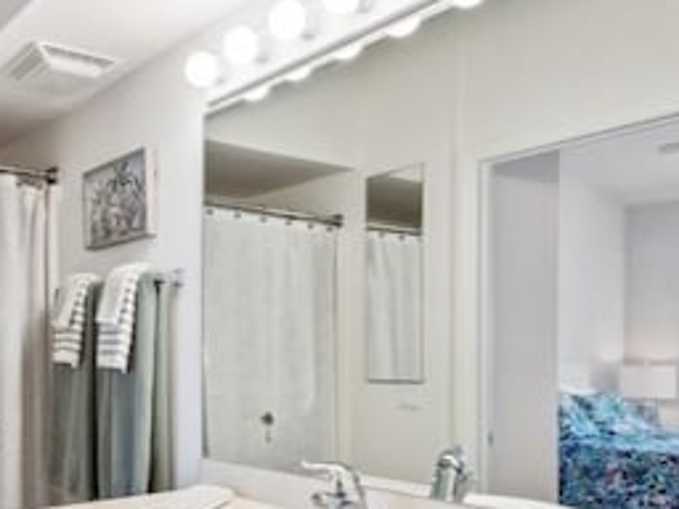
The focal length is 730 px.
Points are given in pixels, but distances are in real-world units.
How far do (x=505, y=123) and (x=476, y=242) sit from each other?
0.70 ft

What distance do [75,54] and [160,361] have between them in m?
0.89

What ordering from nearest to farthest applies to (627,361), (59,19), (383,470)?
(627,361) → (383,470) → (59,19)

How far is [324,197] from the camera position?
175 centimetres

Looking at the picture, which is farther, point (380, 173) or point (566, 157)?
point (380, 173)

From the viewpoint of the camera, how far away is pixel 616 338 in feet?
4.15

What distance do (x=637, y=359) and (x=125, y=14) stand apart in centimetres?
139

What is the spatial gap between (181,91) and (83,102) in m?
0.55

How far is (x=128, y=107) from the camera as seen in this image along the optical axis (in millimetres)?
2237

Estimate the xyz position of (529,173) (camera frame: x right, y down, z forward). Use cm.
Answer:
(30, -13, 142)

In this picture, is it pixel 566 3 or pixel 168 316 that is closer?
pixel 566 3

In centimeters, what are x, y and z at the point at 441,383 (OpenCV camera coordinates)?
(18, 25, 148)

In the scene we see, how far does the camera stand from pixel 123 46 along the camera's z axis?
2.04m

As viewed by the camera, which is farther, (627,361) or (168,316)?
(168,316)

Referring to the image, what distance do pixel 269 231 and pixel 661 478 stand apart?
3.25 feet

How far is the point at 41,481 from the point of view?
90.1 inches

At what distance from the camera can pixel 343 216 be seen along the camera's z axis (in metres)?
1.70

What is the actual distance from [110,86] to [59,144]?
1.27 feet

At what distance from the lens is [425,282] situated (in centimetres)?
153

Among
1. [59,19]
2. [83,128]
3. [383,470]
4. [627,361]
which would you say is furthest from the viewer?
[83,128]

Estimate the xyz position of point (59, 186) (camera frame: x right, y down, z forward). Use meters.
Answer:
(-0.99, -0.24, 2.49)

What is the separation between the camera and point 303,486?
167cm

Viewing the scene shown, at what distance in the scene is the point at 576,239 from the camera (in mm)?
1342
